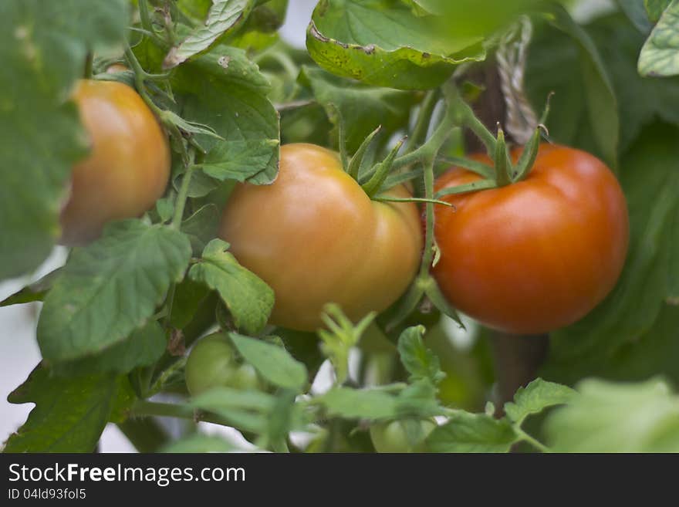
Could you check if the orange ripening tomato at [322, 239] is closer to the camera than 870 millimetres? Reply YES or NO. YES
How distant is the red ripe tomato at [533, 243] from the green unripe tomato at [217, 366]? Approximately 136 millimetres.
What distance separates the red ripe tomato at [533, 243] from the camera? Maybe 489 millimetres.
